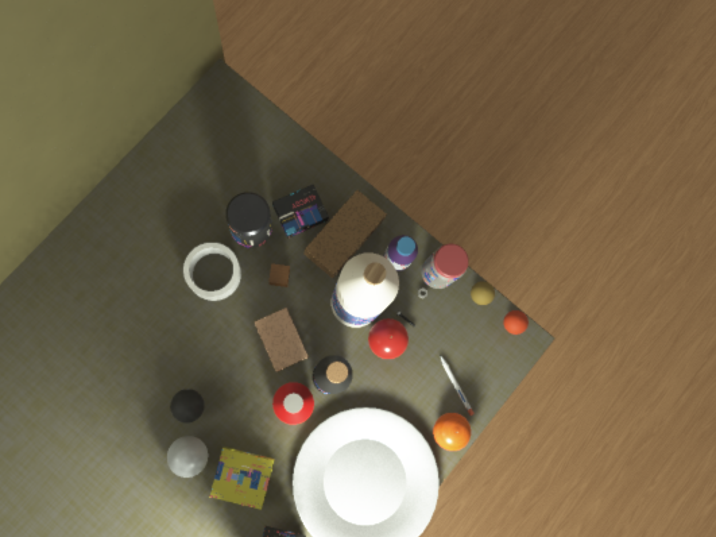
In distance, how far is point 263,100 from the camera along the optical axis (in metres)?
1.34

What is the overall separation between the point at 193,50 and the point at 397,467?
0.80 metres

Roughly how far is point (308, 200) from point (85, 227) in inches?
15.72

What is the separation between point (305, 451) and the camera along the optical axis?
4.006 ft

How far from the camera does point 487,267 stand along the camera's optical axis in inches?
82.35

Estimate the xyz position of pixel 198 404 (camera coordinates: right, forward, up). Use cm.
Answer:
(-26.4, 119.2, -22.5)

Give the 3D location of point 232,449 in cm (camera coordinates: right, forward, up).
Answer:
(-21.0, 120.4, -30.4)

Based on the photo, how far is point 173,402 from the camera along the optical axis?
1.19 meters

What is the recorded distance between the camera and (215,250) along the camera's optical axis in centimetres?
125.9

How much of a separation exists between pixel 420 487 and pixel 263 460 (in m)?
0.27

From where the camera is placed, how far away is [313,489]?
1220mm

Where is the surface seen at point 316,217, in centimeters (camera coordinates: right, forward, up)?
(-7.5, 128.5, 9.0)

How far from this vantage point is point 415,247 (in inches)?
48.75

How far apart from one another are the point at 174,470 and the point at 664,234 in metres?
1.61

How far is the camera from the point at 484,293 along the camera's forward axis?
1.27m

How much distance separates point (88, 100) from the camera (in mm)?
1061
